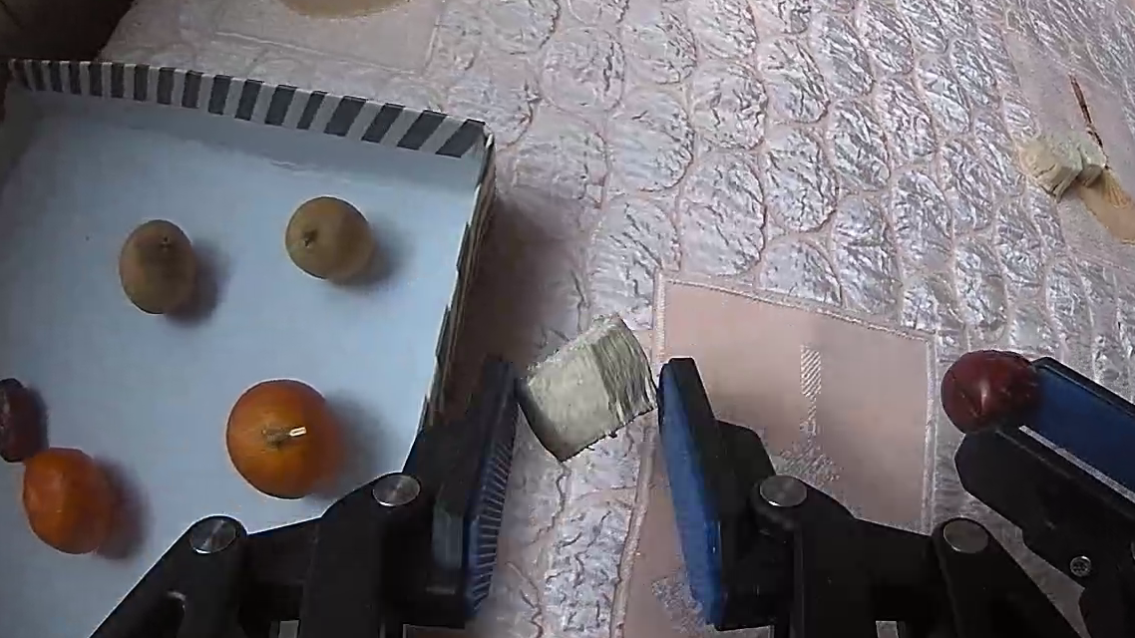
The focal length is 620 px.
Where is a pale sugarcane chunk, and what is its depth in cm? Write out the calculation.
Location: (588, 401)
Edges: (530, 426), (645, 352)
Size in the image = √((645 - 530)² + (426 - 352)²) = 137 px
Actual size ≈ 2.6 cm
Depth = focal length · actual size / size in the image = 620 · 2.6 / 137 = 11.8 cm
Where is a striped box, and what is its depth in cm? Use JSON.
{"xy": [214, 105], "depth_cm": 17.1}
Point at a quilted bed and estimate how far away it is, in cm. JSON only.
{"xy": [793, 80], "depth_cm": 22.5}
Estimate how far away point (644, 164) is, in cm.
20.2
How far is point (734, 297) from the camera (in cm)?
18.8
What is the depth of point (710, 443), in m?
0.092
